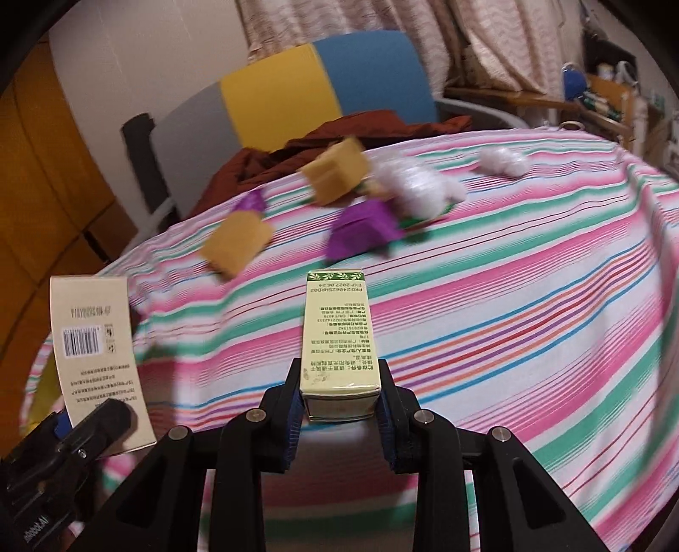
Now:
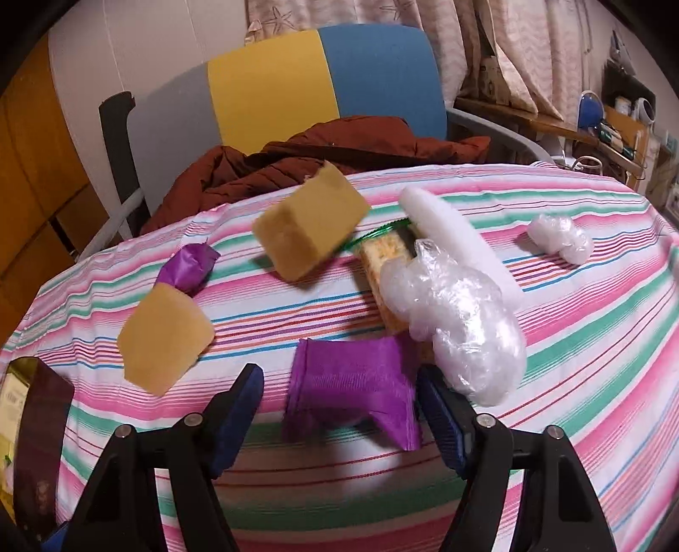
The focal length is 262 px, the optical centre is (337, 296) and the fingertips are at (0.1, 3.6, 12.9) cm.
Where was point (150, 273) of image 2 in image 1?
[209, 229]
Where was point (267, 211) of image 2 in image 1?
[314, 162]
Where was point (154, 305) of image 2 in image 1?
[233, 220]
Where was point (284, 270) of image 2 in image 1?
[324, 197]
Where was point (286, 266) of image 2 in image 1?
[326, 194]
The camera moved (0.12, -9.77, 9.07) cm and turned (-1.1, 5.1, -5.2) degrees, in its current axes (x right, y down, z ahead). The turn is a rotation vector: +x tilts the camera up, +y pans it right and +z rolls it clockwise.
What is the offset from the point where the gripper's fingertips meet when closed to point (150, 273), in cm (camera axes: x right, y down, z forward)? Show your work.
In image 1: (209, 229)
Lens distortion: too large to triangulate
Depth ≈ 23.2 cm
Right of the camera ≈ -20.5 cm
Down from the camera ≈ -2.6 cm
Offset = (right, down, depth) - fingertips = (-20.5, -2.6, 23.2) - (0.1, 3.6, 12.9) = (-20.6, -6.2, 10.3) cm
Between the fingers? no
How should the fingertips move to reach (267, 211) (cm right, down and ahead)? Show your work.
In image 1: (314, 162)
Lens distortion: too large to triangulate
Depth ≈ 15.5 cm
Right of the camera ≈ -4.4 cm
Down from the camera ≈ -5.4 cm
Offset = (right, down, depth) - fingertips = (-4.4, -5.4, 15.5) - (0.1, 3.6, 12.9) = (-4.5, -9.0, 2.6) cm
Between the fingers? no
